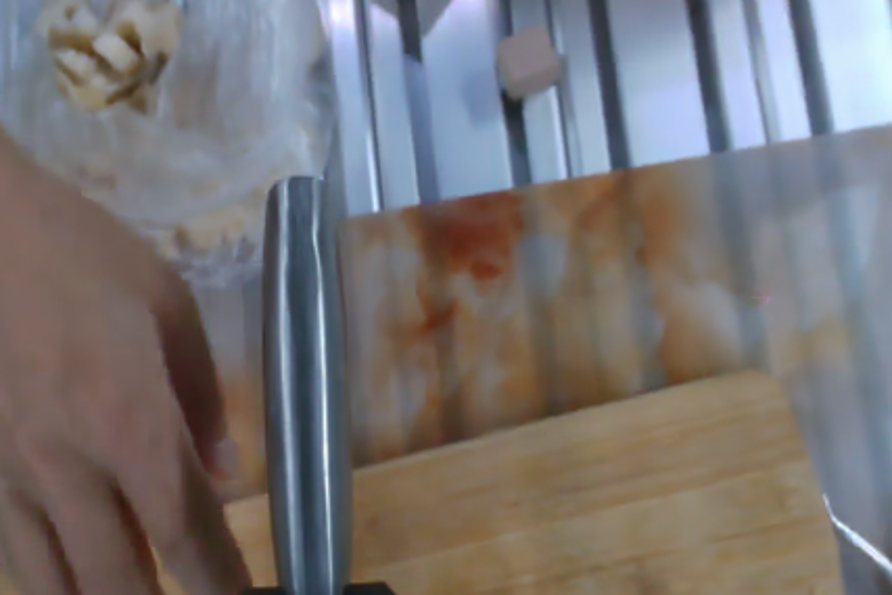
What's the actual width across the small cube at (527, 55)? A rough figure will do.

Looks like 2 centimetres.

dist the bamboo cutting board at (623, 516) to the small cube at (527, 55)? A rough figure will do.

Around 19 centimetres, point to point.

